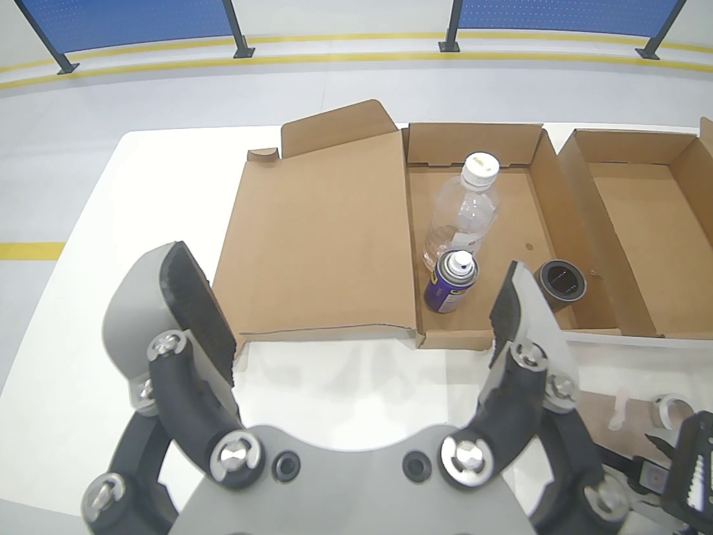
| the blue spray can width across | 39 millimetres |
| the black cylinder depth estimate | 350 millimetres |
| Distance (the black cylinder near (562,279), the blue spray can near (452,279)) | 144 millimetres |
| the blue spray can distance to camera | 315 millimetres |
